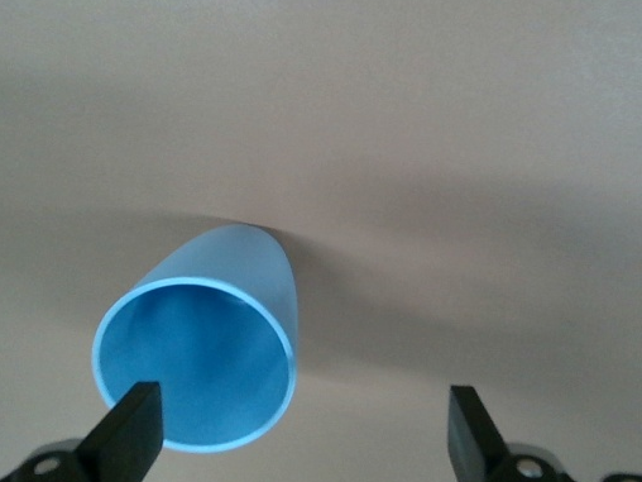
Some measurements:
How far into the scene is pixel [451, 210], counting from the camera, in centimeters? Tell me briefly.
It's 26.9cm away.
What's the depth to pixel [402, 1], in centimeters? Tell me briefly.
23.6cm, roughly.
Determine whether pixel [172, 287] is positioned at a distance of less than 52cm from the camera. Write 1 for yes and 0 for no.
1
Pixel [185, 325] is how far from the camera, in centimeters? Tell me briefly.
It's about 26.0cm away.
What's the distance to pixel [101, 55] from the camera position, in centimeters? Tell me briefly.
Depth: 25.5cm.
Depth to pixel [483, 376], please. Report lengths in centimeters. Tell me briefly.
That's 30.3cm.
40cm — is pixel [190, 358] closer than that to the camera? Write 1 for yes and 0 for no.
1
